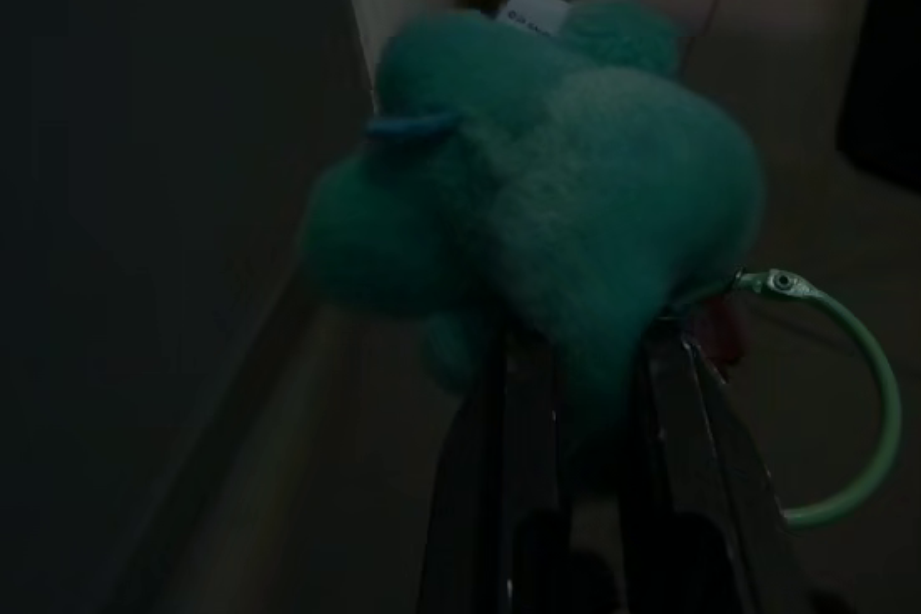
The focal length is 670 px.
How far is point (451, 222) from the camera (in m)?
0.10
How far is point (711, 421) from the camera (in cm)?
7.7
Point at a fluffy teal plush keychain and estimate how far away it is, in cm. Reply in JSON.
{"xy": [536, 182], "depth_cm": 9.3}
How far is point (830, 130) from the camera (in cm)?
87.6
